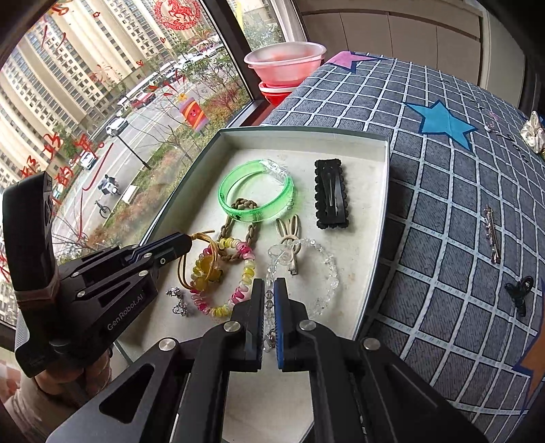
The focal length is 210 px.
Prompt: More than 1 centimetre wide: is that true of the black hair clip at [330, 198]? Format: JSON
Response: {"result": true}

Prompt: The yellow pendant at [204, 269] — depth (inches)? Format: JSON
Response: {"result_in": 7.2}

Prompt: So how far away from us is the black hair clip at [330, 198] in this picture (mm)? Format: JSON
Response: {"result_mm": 180}

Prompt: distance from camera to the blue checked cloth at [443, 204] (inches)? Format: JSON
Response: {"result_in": 5.8}

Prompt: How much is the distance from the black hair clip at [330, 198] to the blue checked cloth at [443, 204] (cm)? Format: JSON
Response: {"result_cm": 11.7}

